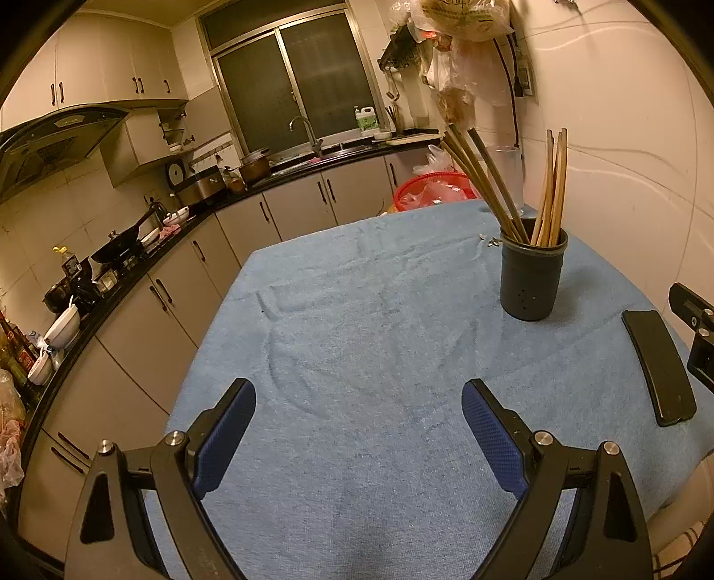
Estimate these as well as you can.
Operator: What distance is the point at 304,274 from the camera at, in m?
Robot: 0.505 m
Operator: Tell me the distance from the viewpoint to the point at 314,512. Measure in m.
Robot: 0.178 m
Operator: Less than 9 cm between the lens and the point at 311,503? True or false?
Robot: false
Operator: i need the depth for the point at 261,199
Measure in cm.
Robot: 149.1 cm
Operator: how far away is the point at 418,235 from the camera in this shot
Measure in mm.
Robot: 520 mm
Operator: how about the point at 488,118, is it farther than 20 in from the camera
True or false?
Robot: true
